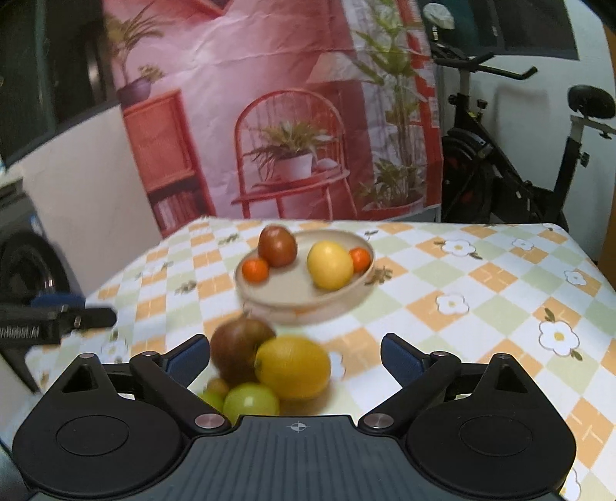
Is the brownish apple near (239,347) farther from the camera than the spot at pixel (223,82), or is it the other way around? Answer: The spot at pixel (223,82) is the farther one.
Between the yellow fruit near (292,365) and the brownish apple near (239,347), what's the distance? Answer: Best guess: 0.056m.
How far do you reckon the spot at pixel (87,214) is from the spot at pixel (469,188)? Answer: That's roughly 1.787m.
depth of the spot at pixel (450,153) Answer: 1.159m, roughly.
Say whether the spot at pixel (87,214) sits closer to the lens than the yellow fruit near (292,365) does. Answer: No.
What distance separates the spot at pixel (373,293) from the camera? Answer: The depth is 0.346m.
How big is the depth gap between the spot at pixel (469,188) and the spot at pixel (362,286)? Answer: Just about 0.772m.
